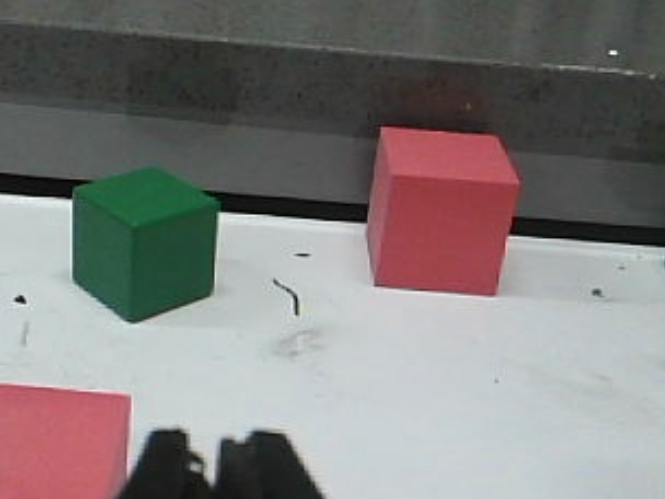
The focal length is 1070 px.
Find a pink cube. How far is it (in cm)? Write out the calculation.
Location: (442, 198)
Edge pixels: (436, 291), (449, 131)
Span in pixels = sqrt((449 - 436)^2 + (291 - 131)^2) = 161 px
Actual span ≈ 8.1 cm
Distance = focal length * actual span / span in pixels = 1070 * 8.1 / 161 = 53.8 cm
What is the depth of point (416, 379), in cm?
45.2
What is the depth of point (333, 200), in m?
0.58
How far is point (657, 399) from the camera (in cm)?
45.2
